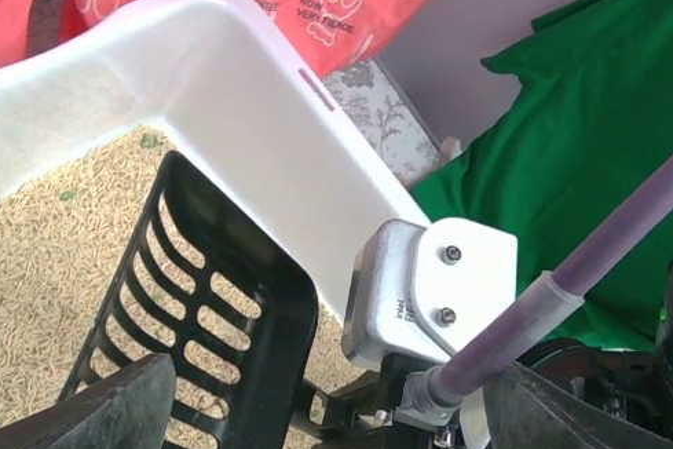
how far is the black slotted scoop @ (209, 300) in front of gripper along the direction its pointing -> 7.3 cm
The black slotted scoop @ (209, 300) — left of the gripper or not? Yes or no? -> yes
